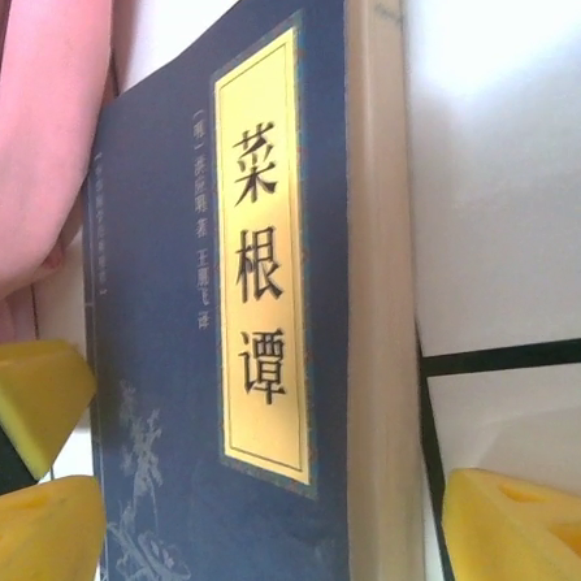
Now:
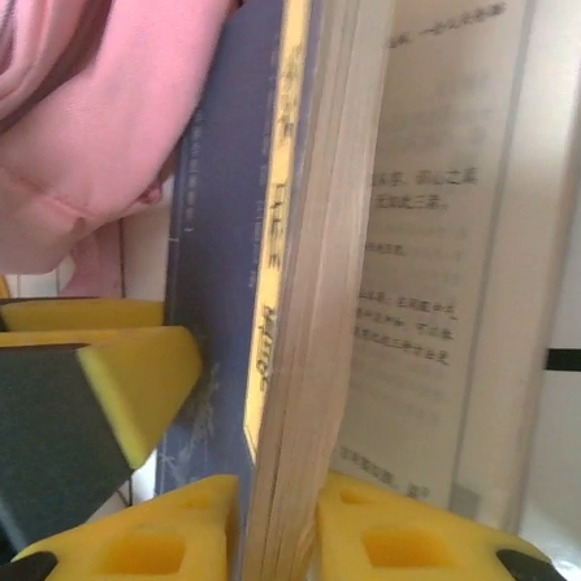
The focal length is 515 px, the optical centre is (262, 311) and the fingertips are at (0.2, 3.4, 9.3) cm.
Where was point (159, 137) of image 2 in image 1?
[52, 209]
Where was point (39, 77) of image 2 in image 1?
out of view
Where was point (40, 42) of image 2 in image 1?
out of view
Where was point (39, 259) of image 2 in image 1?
out of view
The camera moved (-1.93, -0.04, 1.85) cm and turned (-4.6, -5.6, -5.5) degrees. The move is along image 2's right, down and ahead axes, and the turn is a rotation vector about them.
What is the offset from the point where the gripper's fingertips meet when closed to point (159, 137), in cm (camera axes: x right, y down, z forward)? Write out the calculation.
Same point in image 1: (52, 209)
Lens distortion: small
With the camera's turn undone = (52, 209) rotated by (4.6, 5.6, 5.5) degrees = (117, 152)
Disparity in x = 117 - 159 = -42 px
Pixels from centre = 117 - 262 = -145 px
Depth = (focal length * move right - pixels from centre * move ahead) / disparity = (515 * (-1.93) - (-145) * 1.85) / (-42) = (-993.95 - (-268.25)) / (-42) = -725.7 / (-42) = 17.3 cm
Right of the camera = (x - centre x) * depth / focal length = (159 - 262) * 17.3 / 515 = -3.5 cm
Down from the camera = (y - centre y) * depth / focal length = (137 - 311) * 17.3 / 515 = -5.8 cm
From the fingertips = (right, down, depth) - fingertips = (-3.5, -5.8, 17.3) - (0.2, 3.4, 9.3) = (-3.7, -9.2, 8.0) cm
Between the fingers? no
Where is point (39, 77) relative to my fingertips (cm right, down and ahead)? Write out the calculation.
Same point in image 1: out of view, so can't triangulate
Depth ~ 16.8 cm
Right of the camera = (x - centre x) * depth / focal length = (39 - 262) * 16.8 / 515 = -7.3 cm
Down from the camera = (y - centre y) * depth / focal length = (77 - 311) * 16.8 / 515 = -7.6 cm
From the fingertips = (right, down, depth) - fingertips = (-7.3, -7.6, 16.8) - (0.2, 3.4, 9.3) = (-7.5, -11.0, 7.5) cm
Between the fingers? no
